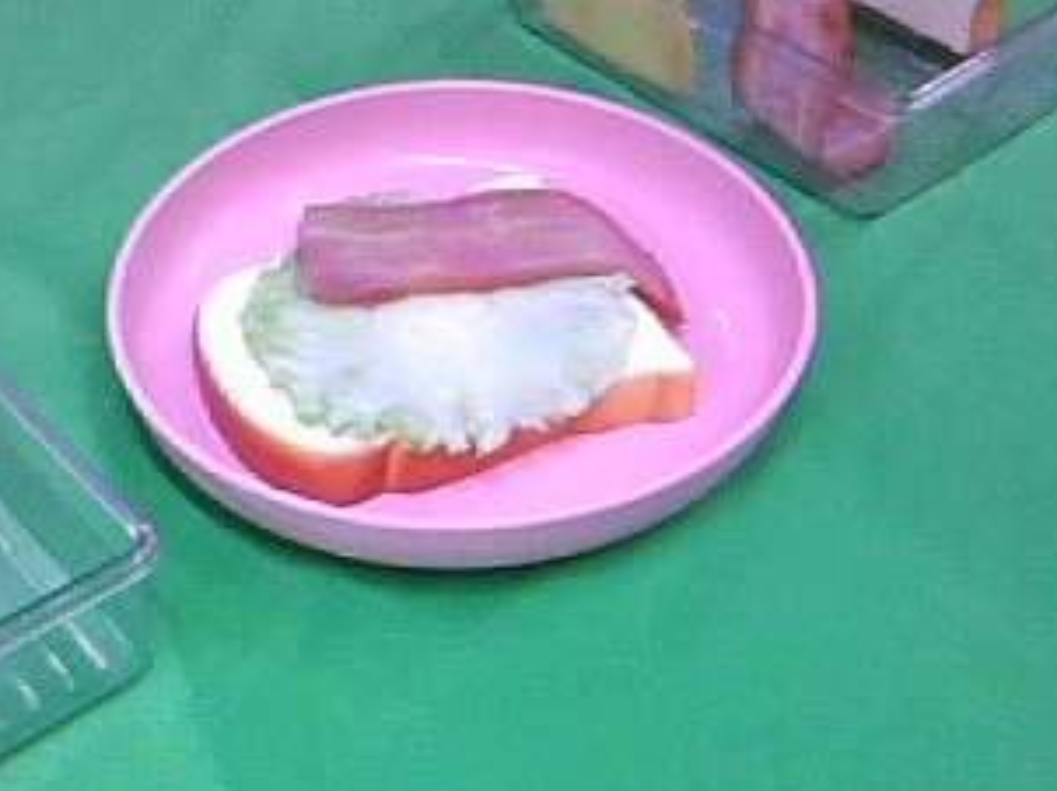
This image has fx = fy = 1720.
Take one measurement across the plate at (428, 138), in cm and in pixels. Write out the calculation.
Real size ≈ 20.8 cm
Edge pixels: (110, 323), (817, 323)
Size in the image = 817 - 110 = 707 px
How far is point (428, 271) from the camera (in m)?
0.522
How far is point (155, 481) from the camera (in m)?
0.511
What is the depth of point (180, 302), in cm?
54.5
